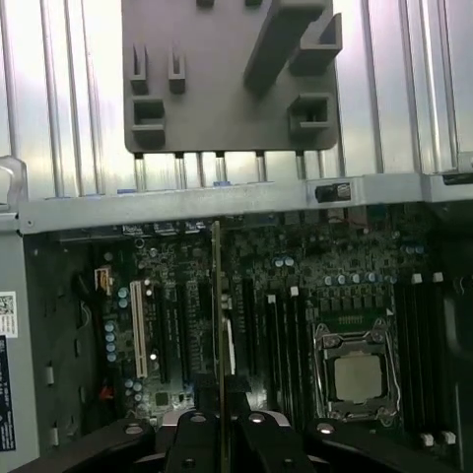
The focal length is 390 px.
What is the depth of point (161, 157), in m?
0.381
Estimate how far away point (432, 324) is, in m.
0.368
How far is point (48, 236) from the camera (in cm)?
25.1
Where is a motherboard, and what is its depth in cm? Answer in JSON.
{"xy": [330, 293], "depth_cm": 36.7}
